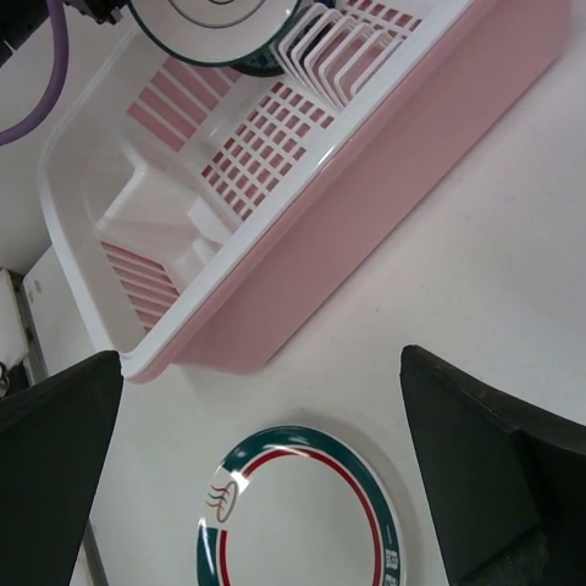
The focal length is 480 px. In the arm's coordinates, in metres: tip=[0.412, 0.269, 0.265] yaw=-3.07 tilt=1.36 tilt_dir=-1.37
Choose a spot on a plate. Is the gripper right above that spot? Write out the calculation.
Plate: pixel (297, 513)
Where the gripper would land: (443, 451)
Offset right in the picture ≈ -0.116 m
Offset up in the picture ≈ -0.036 m
Picture right, in the arm's axes = (cos(yaw), sin(yaw)) = (cos(-3.07), sin(-3.07)) = (-0.997, -0.072)
Picture up, in the arm's axes = (-sin(yaw), cos(yaw)) = (0.072, -0.997)
Move = offset right × picture right + offset up × picture up = -0.116 × (-0.997, -0.072) + (-0.036) × (0.072, -0.997) = (0.113, 0.044) m
New position = tip + move = (0.412, 0.269) + (0.113, 0.044) = (0.525, 0.313) m
Distance to move = √(0.113² + 0.044²) = 0.121 m
Lined up (within 0.02 m)? 0.121 ≥ 0.02, so no
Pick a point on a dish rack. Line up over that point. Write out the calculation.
Dish rack: pixel (216, 198)
Where the gripper would land: (443, 451)
Offset right in the picture ≈ -0.189 m
Offset up in the picture ≈ 0.270 m
Picture right, in the arm's axes = (cos(yaw), sin(yaw)) = (cos(-3.07), sin(-3.07)) = (-0.997, -0.072)
Picture up, in the arm's axes = (-sin(yaw), cos(yaw)) = (0.072, -0.997)
Move = offset right × picture right + offset up × picture up = -0.189 × (-0.997, -0.072) + 0.270 × (0.072, -0.997) = (0.208, -0.256) m
New position = tip + move = (0.412, 0.269) + (0.208, -0.256) = (0.620, 0.013) m
Distance to move = √(0.208² + (-0.256)²) = 0.330 m
Lined up before the move (within 0.02 m)? 0.330 ≥ 0.02, so no
